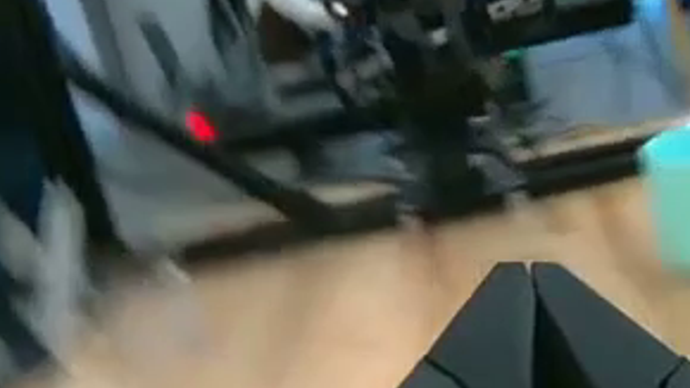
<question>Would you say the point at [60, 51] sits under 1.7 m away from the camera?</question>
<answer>yes</answer>
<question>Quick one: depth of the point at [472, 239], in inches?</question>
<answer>27.0 in</answer>
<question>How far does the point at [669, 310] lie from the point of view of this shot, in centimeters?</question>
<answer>48.2 cm</answer>
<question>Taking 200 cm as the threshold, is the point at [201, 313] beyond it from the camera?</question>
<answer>no</answer>
